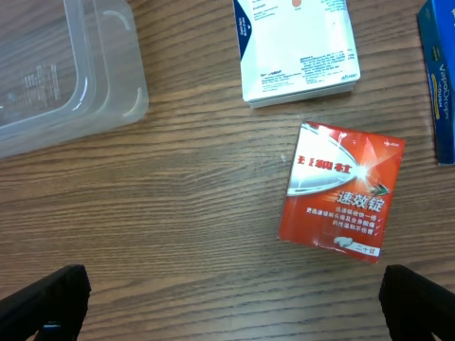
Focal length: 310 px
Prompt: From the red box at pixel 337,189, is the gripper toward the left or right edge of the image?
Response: left

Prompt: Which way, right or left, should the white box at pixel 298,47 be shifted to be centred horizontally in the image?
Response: left

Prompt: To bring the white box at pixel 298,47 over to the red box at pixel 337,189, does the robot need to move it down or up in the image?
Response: down

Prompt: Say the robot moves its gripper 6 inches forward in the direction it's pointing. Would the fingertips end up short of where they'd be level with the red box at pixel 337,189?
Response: no

